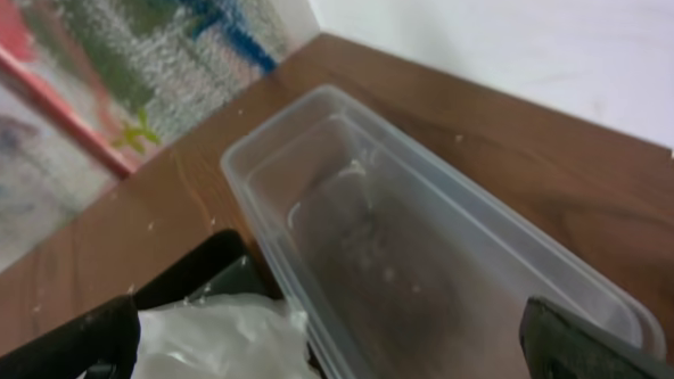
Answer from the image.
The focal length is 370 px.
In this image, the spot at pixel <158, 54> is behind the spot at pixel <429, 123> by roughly 15.3 cm.
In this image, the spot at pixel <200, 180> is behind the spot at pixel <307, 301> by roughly 27.1 cm.
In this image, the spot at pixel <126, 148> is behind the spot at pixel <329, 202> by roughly 21.2 cm.
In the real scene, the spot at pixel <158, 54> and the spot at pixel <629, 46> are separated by 58.7 cm, point to point.
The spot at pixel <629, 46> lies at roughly 27.0 cm from the camera.
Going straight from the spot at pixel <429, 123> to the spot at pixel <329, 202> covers 14.5 cm.
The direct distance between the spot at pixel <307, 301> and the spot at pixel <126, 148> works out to 50.8 cm.
